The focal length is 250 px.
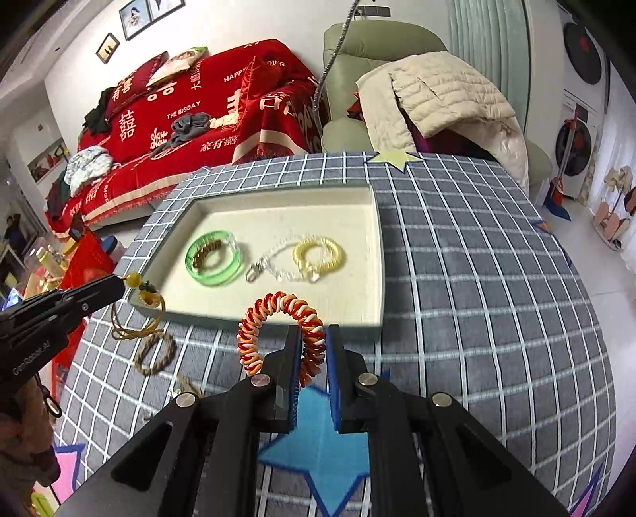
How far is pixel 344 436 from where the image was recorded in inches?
6.21

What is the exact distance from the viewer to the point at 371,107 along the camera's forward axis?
640mm

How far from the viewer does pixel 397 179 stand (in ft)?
1.228

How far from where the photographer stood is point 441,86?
1.495ft

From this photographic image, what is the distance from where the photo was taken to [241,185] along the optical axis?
1.432 feet

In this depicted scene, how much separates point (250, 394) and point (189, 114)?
1.662 m

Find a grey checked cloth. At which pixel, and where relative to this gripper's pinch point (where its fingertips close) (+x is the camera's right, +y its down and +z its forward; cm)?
[477, 278], offset (18.5, -2.8, 9.9)

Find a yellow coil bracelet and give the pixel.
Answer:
[318, 253]

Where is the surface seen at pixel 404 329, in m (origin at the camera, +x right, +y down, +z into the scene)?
(0.086, 0.053, 0.210)

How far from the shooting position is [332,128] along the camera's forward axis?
29.53 inches

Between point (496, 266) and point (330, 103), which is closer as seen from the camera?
point (496, 266)

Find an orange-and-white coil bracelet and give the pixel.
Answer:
[274, 314]

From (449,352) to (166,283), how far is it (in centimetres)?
34.5

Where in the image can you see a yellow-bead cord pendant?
(137, 280)

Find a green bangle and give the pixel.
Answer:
(215, 261)

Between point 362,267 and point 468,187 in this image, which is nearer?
point 362,267

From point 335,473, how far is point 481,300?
0.214m

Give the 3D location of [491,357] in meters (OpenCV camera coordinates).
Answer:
(0.167, 0.080, 0.172)

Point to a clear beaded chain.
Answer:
(278, 265)

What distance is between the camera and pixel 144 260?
341 millimetres

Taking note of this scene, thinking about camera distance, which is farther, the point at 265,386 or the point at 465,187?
the point at 465,187

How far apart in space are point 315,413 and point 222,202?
332 mm

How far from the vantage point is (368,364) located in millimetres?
194
